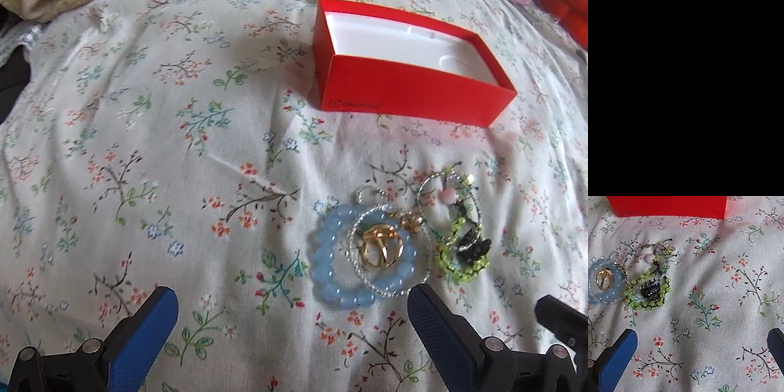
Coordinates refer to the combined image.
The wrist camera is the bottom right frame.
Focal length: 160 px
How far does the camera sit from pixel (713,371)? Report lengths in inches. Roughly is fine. roughly 6 inches
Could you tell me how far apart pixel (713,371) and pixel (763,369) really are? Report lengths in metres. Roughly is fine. roughly 0.05 metres
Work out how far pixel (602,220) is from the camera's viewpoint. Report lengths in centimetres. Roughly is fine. roughly 22 centimetres
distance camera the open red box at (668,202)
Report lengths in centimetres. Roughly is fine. roughly 19 centimetres
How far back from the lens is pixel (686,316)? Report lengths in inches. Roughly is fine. roughly 7 inches
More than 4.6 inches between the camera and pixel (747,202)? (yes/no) yes
